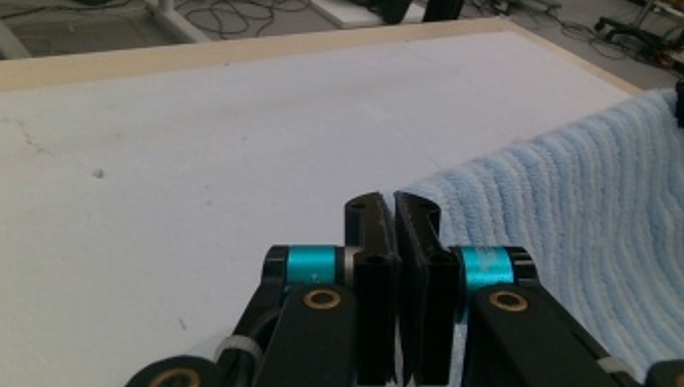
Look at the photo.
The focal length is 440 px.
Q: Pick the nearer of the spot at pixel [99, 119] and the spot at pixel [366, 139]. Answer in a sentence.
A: Of the spot at pixel [99, 119] and the spot at pixel [366, 139], the one in front from the camera's view is the spot at pixel [99, 119].
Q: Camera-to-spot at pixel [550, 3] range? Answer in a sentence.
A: The picture puts the spot at pixel [550, 3] at a depth of 309.4 centimeters.
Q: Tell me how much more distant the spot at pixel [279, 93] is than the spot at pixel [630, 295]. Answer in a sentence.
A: The front-to-back separation from the spot at pixel [630, 295] back to the spot at pixel [279, 93] is 11.6 centimeters.
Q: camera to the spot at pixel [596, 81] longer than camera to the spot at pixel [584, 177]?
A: yes
